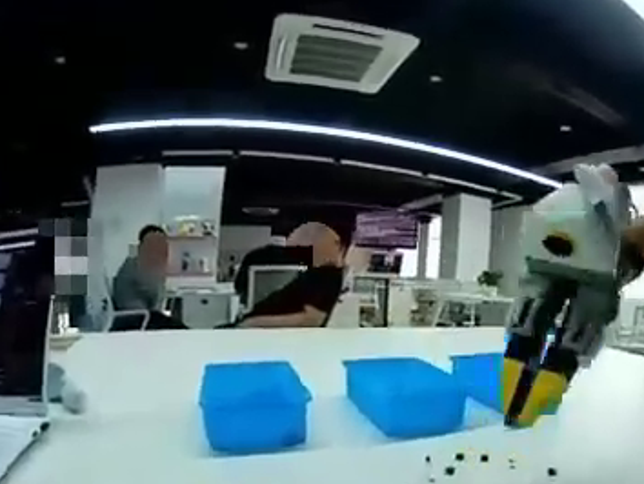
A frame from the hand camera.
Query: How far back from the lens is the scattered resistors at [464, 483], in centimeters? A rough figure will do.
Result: Relative to the camera, the scattered resistors at [464, 483] sits at a depth of 27 cm.
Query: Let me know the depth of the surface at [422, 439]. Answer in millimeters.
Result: The camera sees the surface at [422, 439] at a depth of 372 mm.
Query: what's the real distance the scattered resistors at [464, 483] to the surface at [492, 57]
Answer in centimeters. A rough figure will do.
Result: distance from the scattered resistors at [464, 483] to the surface at [492, 57] is roughly 285 cm
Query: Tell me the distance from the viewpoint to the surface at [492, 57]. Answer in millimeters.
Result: The camera is separated from the surface at [492, 57] by 2392 mm.
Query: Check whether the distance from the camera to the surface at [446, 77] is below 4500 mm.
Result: yes
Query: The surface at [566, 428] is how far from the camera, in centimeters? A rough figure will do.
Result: Along the camera's viewing axis, the surface at [566, 428] is 36 cm out.
